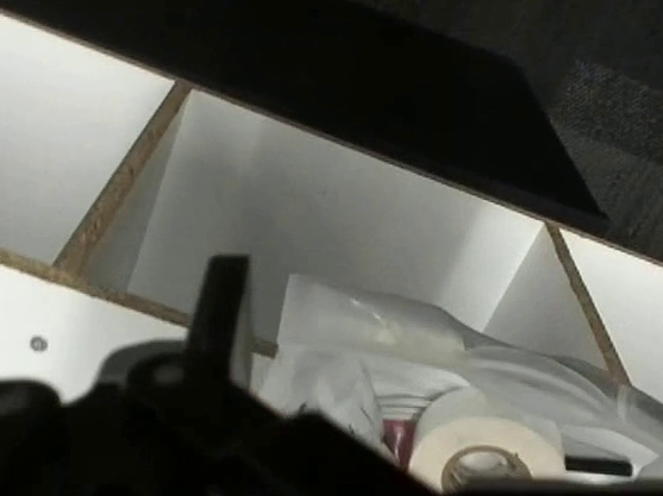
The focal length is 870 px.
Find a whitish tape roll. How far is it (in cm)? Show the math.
Pixel: (479, 440)
Opposite edges: (414, 445), (556, 428)
Size in the image = sqrt((556 - 414)**2 + (445 - 428)**2) = 143 px
Real size ~ 5.0 cm
Depth = focal length * real size / size in the image = 870 * 5.0 / 143 = 30.4 cm
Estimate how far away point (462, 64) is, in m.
0.998
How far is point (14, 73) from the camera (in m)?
0.648
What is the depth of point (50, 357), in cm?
39.4
